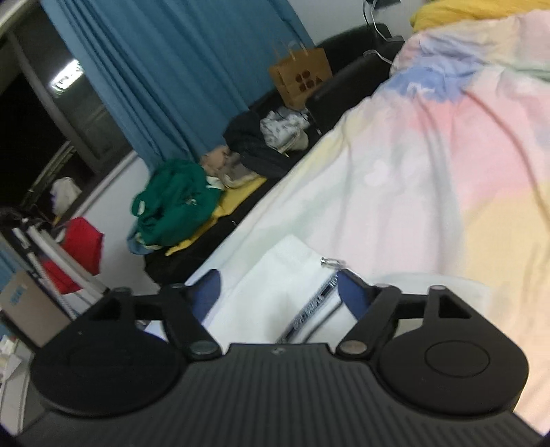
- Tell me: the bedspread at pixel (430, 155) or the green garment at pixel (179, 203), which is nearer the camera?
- the bedspread
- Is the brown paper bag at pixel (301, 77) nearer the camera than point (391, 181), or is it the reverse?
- point (391, 181)
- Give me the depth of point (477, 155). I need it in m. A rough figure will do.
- 0.26 m
